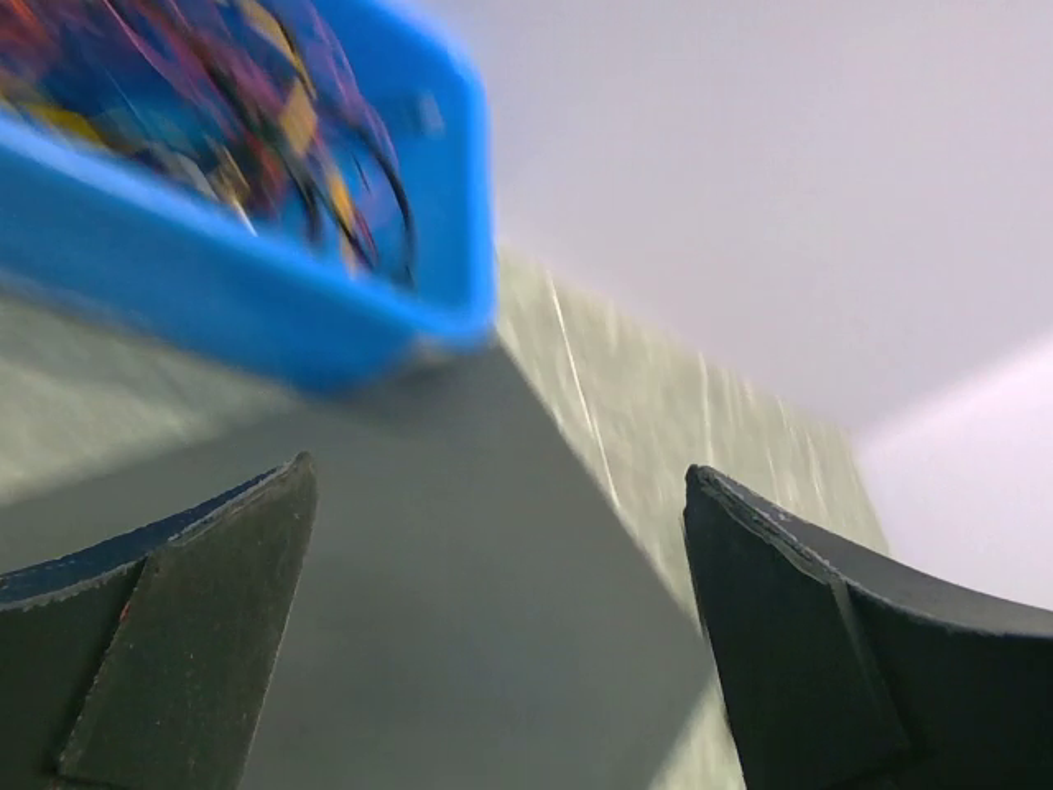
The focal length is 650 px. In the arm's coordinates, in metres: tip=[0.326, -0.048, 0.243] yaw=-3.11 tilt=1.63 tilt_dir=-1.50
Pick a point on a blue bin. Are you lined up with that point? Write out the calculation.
Blue bin: at (104, 242)
Going straight down, the gripper lands at: (232, 693)
Error right in the image ≈ -0.123 m
Error up in the image ≈ 0.155 m
Image right, in the arm's axes = (cos(yaw), sin(yaw)) = (cos(-3.11), sin(-3.11)) = (-1.000, -0.032)
Image up, in the arm's axes = (-sin(yaw), cos(yaw)) = (0.032, -1.000)
Move = error right · image right + error up · image up = -0.123 · (-1.000, -0.032) + 0.155 · (0.032, -1.000) = (0.128, -0.151) m
Goal = tip + move = (0.326, -0.048) + (0.128, -0.151) = (0.454, -0.199) m
Length of the move = √(0.128² + (-0.151)²) = 0.198 m
Lined up (within 0.02 m)? 0.198 ≥ 0.02, so no
